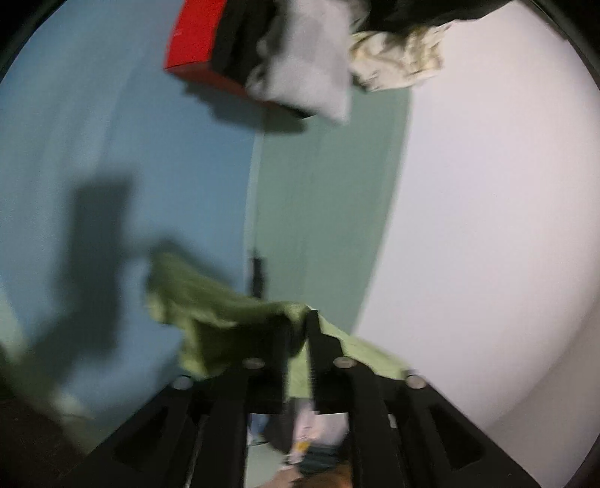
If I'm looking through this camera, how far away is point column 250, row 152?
48.5cm
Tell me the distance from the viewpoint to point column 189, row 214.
33.5cm
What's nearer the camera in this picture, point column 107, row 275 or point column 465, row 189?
Point column 107, row 275
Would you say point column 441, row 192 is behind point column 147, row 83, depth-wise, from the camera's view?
Yes
